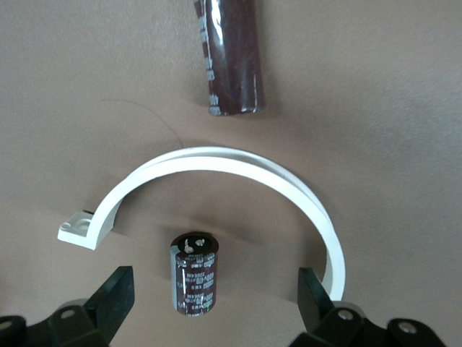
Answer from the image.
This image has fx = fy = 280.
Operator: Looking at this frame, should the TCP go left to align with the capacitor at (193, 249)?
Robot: yes
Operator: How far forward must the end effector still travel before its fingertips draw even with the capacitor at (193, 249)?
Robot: That'd be 1 cm.
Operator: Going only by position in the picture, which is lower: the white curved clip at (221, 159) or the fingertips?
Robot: The fingertips are lower in the picture.
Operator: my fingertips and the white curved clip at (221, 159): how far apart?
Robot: My estimate: 7 cm.
